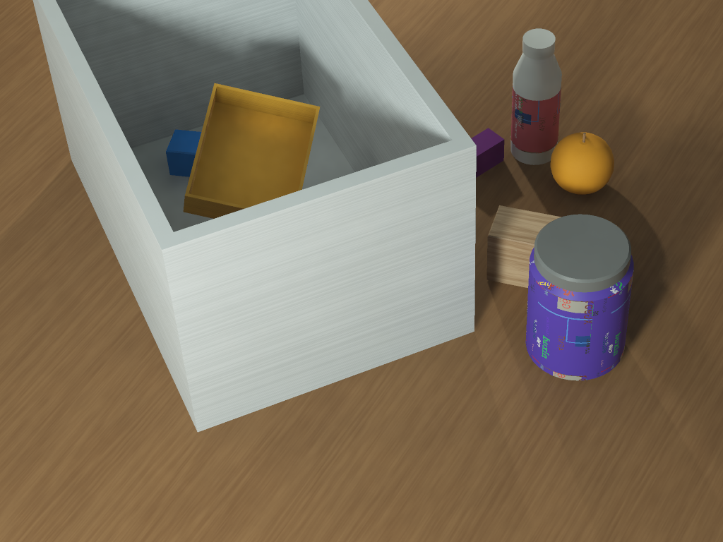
Of the jar at (579,297) and the block at (488,150), which lies nearer to the camera?
[A] the block
[B] the jar
B
Guess how far the bottle at (536,99) is from the lens.
[A] 1.47 m
[B] 2.42 m
A
Give the depth of the tray at (248,151) relative to the camera.
[A] 1.41 m
[B] 0.73 m
A
please estimate depth for the spot at (259,89)
[A] 0.79 m
[B] 1.12 m
[C] 0.56 m
[D] 1.59 m
D
How far into the scene is the spot at (201,305), counting from the camera?
[A] 2.62 m
[B] 5.62 m
[C] 1.22 m
C
